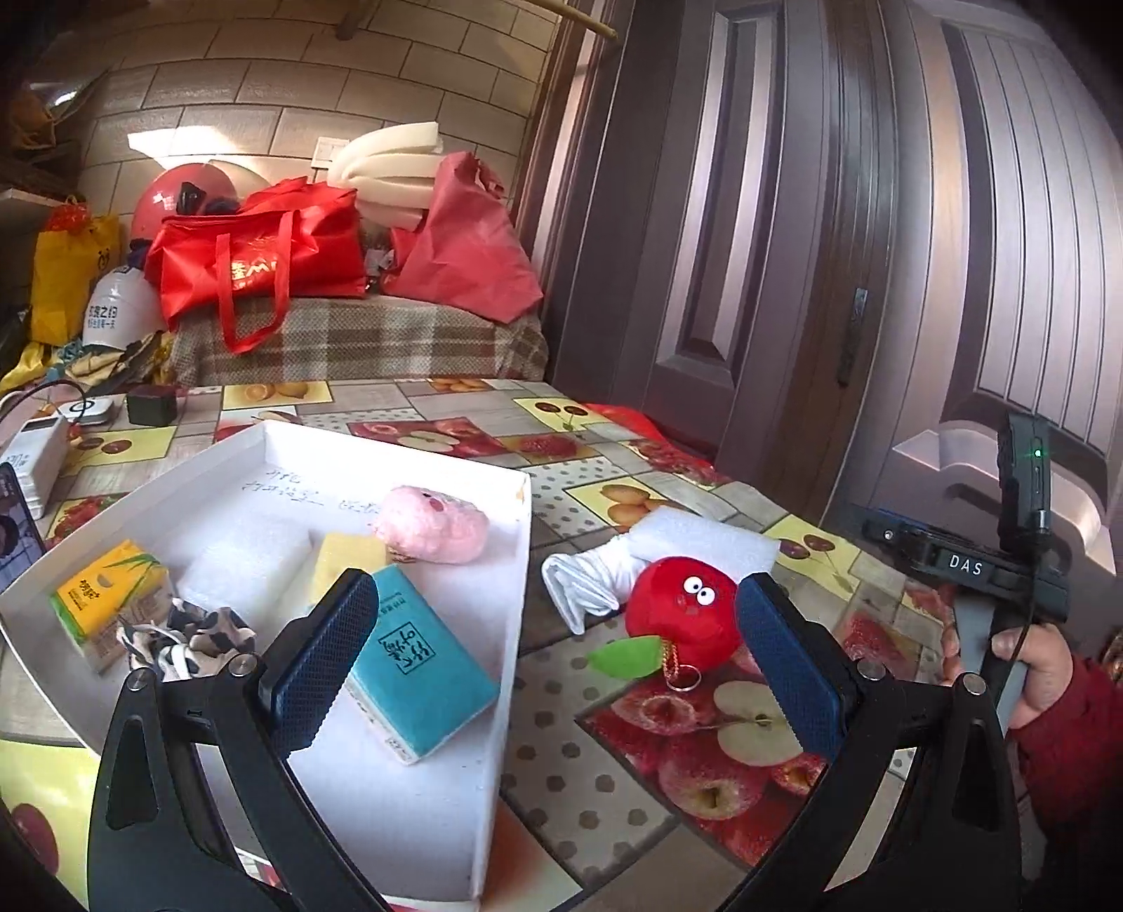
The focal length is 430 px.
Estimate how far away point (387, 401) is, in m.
0.556
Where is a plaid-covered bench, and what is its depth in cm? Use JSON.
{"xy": [351, 344], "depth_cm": 67.9}
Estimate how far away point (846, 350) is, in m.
0.481
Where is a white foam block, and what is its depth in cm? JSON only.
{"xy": [702, 541], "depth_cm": 24.5}
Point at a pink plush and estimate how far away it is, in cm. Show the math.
Position in the image: (432, 523)
Opposite edges: (423, 561), (440, 493)
Size in pixels = √((440 − 423)² + (561 − 493)²) = 70 px
Actual size ≈ 4.2 cm
Distance = focal length × actual size / size in pixels = 430 × 4.2 / 70 = 25.8 cm
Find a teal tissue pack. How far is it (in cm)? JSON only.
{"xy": [415, 667], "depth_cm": 15.0}
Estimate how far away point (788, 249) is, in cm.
63.6
